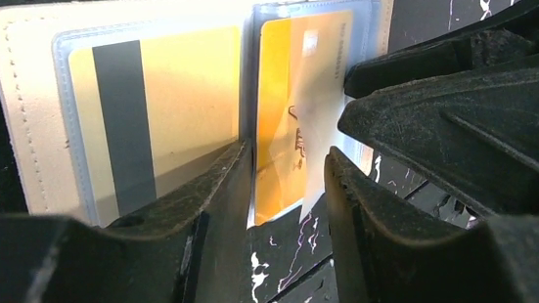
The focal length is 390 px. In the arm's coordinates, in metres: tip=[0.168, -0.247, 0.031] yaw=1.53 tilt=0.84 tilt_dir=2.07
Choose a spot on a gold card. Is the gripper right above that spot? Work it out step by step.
Gold card: pixel (303, 50)
Spot straight below the gripper: (271, 145)
Offset right in the image ≈ 0.020 m
Offset up in the image ≈ 0.036 m
Image right, in the arm's axes = (cos(yaw), sin(yaw)) = (cos(1.53), sin(1.53)) = (0.041, 0.999)
Image up, in the arm's axes = (-sin(yaw), cos(yaw)) = (-0.999, 0.041)
Move = offset right * image right + offset up * image up = 0.020 * (0.041, 0.999) + 0.036 * (-0.999, 0.041) = (-0.035, 0.021) m
Target = tip + move = (0.168, -0.247) + (-0.035, 0.021) = (0.133, -0.226) m
Distance to move = sqrt((-0.035)^2 + 0.021^2) = 0.041 m
Lined up (within 0.02 m)? 0.041 >= 0.02, so no
